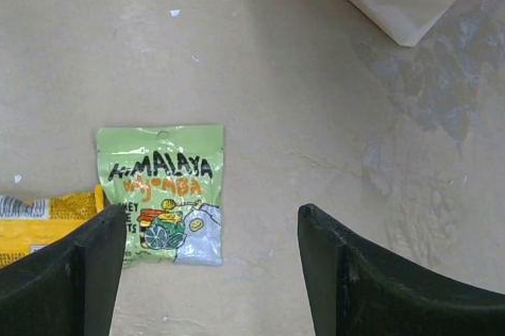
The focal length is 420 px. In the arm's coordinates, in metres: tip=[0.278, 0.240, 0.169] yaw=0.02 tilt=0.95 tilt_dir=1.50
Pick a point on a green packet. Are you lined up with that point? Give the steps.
Green packet: pixel (163, 172)
Going straight down, the gripper lands at: (188, 201)
Error right in the picture: about -0.017 m
Error up in the picture: about 0.020 m
Picture right, in the arm's axes = (cos(yaw), sin(yaw)) = (cos(0.02), sin(0.02)) = (1.000, 0.020)
Picture up, in the arm's axes = (-sin(yaw), cos(yaw)) = (-0.020, 1.000)
Move = error right * picture right + error up * picture up = -0.017 * (1.000, 0.020) + 0.020 * (-0.020, 1.000) = (-0.017, 0.020) m
Target = tip + move = (0.278, 0.240) + (-0.017, 0.020) = (0.261, 0.260) m
Length of the move = sqrt((-0.017)^2 + 0.020^2) = 0.026 m
Lined up (within 0.02 m)? 0.026 >= 0.02, so no
